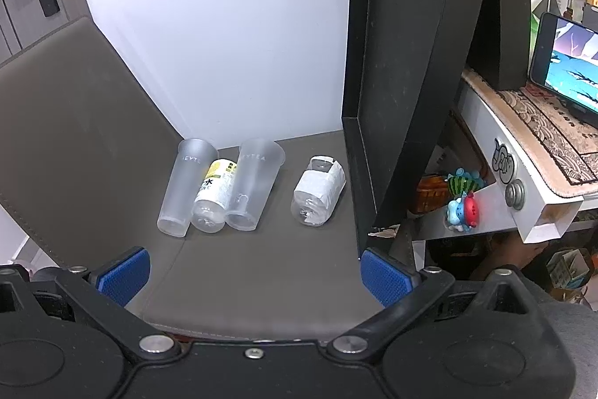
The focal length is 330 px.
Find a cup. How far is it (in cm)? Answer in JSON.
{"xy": [260, 160], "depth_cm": 55.5}
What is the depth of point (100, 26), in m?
0.596
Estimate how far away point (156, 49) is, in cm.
62.0
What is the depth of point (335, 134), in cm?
65.4
